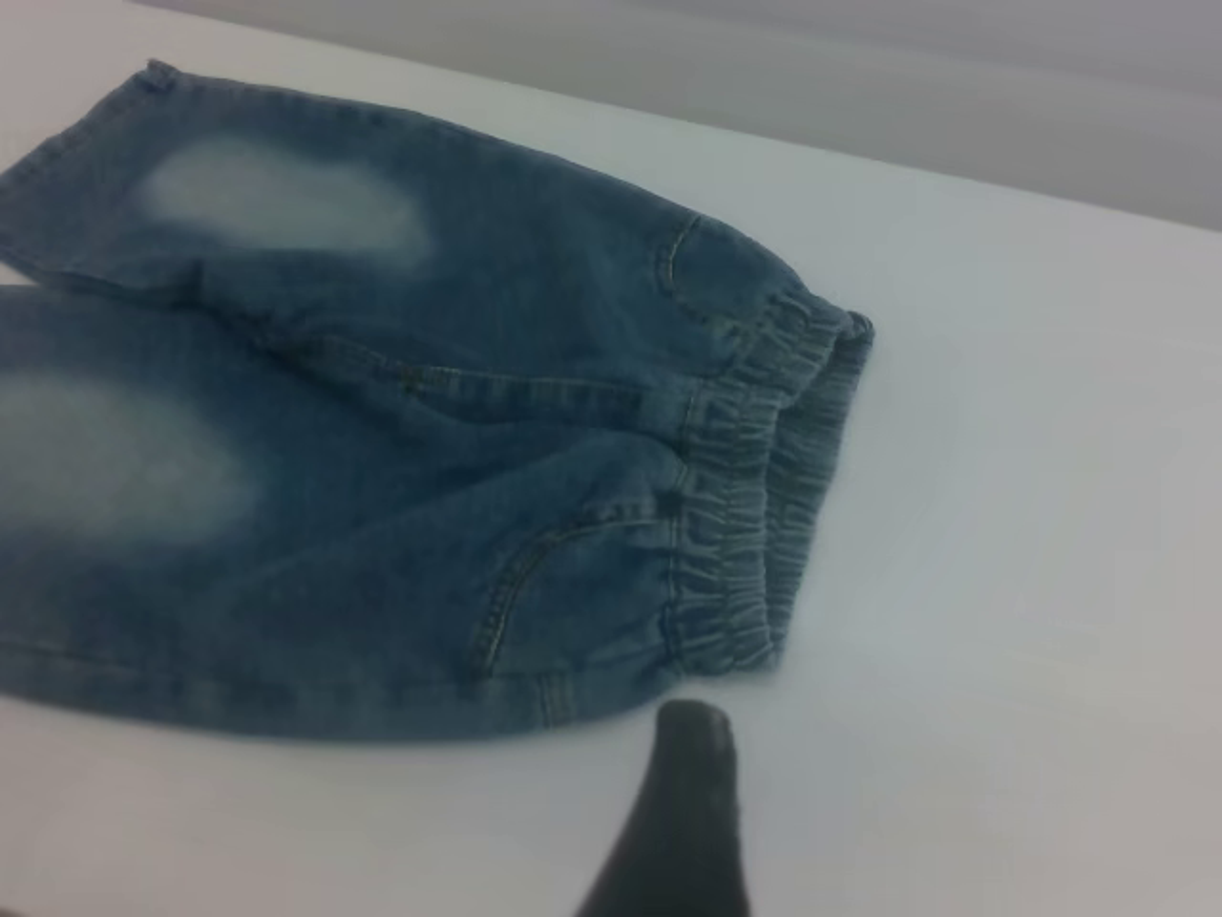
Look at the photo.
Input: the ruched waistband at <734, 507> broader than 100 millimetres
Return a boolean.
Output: False
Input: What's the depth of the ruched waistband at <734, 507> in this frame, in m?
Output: Approximately 0.51 metres.
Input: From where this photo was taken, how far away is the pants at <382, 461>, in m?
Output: About 0.54 metres.
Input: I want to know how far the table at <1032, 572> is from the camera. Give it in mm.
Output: Roughly 524 millimetres from the viewpoint.
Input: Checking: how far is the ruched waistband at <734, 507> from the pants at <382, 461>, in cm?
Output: Estimated: 16 centimetres.
